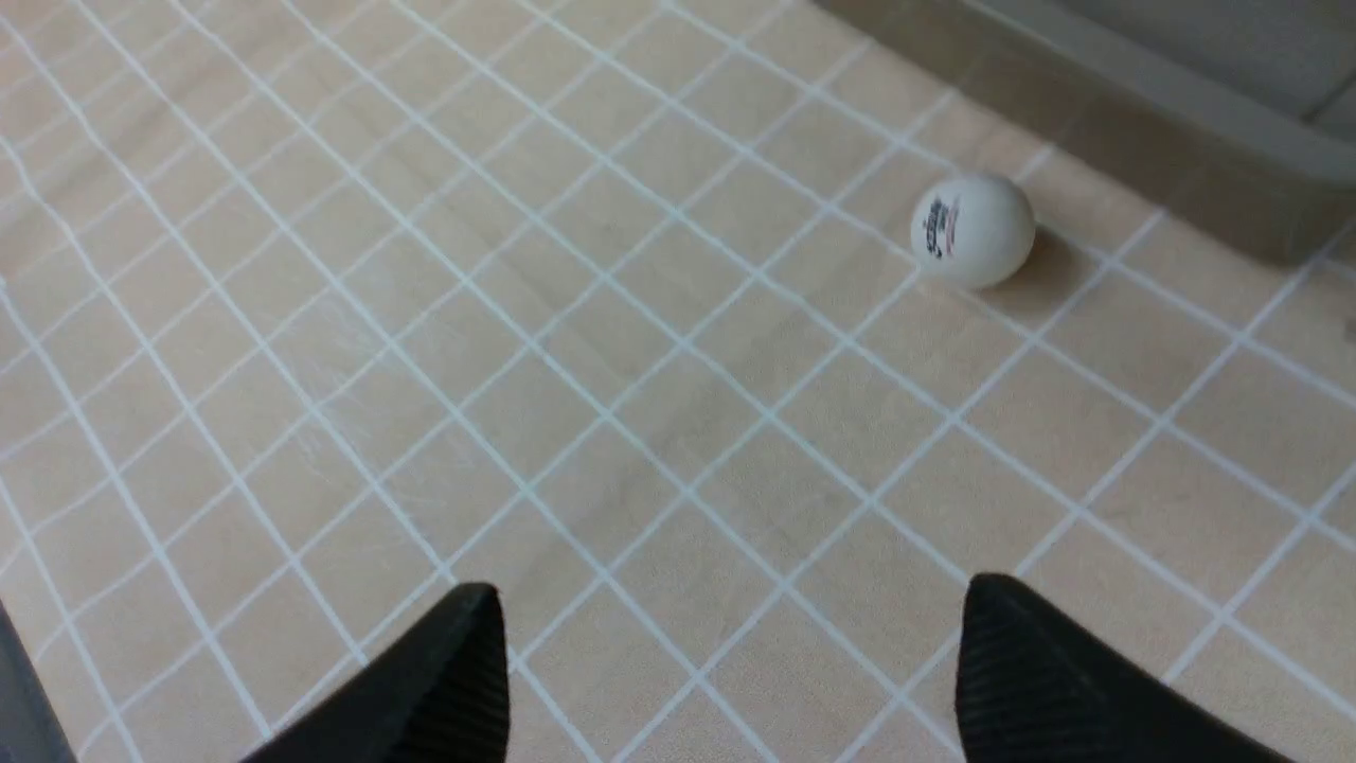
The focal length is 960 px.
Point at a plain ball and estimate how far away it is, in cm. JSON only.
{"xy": [971, 234], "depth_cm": 30.9}
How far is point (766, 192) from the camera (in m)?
0.384
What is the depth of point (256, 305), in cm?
42.5
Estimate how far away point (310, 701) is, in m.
0.330
